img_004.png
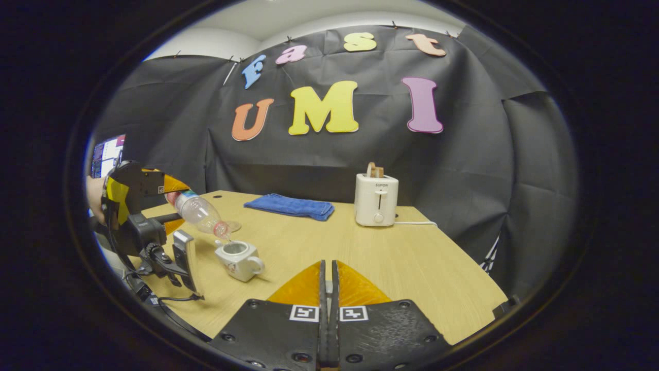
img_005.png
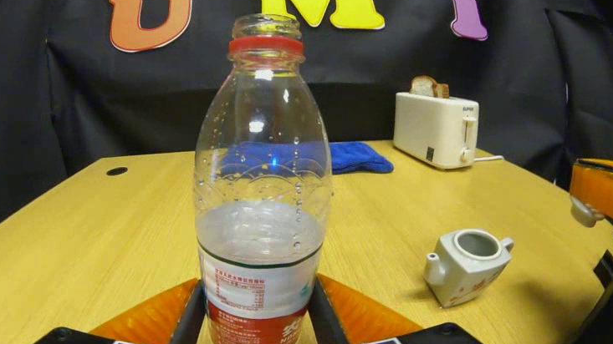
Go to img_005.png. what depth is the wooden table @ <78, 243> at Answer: 9.6 inches.
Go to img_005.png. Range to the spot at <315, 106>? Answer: 4.2 inches.
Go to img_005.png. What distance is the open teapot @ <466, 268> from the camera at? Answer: 6.5 inches.
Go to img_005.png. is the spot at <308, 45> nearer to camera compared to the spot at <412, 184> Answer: No.
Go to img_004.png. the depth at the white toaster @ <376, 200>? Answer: 18.0 inches.
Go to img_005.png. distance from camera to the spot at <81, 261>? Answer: 8.3 inches.
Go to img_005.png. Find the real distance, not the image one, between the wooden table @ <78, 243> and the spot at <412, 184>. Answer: 21.0 inches.
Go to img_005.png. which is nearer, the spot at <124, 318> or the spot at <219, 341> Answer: The spot at <124, 318>.
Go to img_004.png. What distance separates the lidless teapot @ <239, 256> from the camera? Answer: 7.7 inches.
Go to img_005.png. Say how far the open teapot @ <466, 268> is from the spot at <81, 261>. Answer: 15.2 inches.
